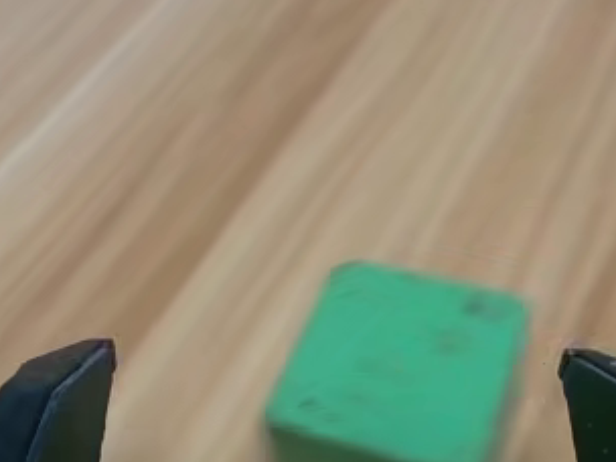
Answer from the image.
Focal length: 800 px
I want to know how far the spot at (590, 29) is from the camera. -> Around 10.5 inches.
I want to know how far the spot at (420, 359) is from the camera. -> Around 5.5 inches.
I want to know how far the spot at (373, 136) is from the camera. -> Around 9.7 inches.
I want to know how far the spot at (610, 304) is from the camera. -> Around 7.5 inches.
I want to know how far the spot at (43, 17) is from the camera. -> Around 13.2 inches.
I want to know how far the spot at (288, 120) is from the camera. -> Around 10.2 inches.
Range to the spot at (400, 201)? -> Around 8.9 inches.
I'd like to know the distance between the spot at (400, 201) and the spot at (373, 136). -> Around 1.2 inches.
